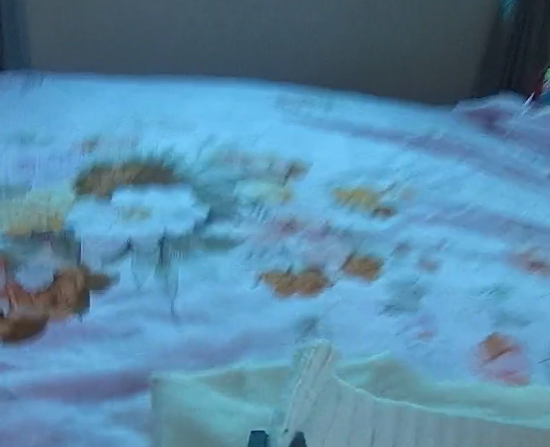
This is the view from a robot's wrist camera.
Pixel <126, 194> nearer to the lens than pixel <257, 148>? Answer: yes
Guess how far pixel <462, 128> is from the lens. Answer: Roughly 37.8 in from the viewpoint.
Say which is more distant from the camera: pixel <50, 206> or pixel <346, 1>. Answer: Pixel <346, 1>, I'd say.
